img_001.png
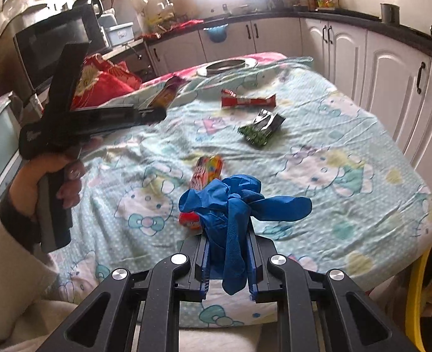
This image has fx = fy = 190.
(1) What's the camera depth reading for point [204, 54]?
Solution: 135.3 cm
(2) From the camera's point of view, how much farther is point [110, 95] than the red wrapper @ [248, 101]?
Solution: 11.3 cm
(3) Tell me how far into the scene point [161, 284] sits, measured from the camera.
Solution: 6.2 cm
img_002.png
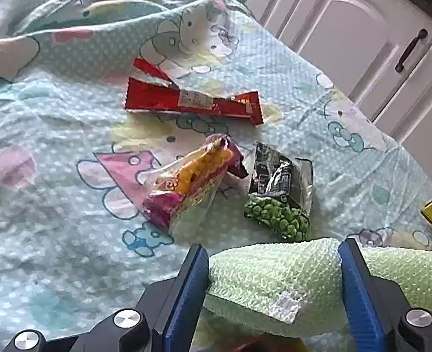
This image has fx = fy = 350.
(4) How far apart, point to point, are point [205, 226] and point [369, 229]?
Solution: 13.6 cm
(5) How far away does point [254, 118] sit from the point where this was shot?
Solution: 27.8 cm
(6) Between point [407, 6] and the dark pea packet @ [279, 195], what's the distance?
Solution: 74.0 cm
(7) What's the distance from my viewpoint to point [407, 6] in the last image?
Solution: 66.8 cm
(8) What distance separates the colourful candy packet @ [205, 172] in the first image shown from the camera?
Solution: 22.6 cm
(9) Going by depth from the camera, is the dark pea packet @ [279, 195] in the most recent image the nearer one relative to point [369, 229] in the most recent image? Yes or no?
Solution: Yes
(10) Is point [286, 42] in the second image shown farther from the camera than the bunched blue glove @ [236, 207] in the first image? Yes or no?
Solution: Yes
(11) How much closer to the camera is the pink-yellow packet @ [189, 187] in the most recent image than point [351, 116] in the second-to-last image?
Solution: 7.6 cm
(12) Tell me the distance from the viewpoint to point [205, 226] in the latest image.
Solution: 19.9 cm
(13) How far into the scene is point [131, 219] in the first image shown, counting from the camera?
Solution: 23.5 cm
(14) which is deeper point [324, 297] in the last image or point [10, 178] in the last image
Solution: Point [10, 178] in the last image
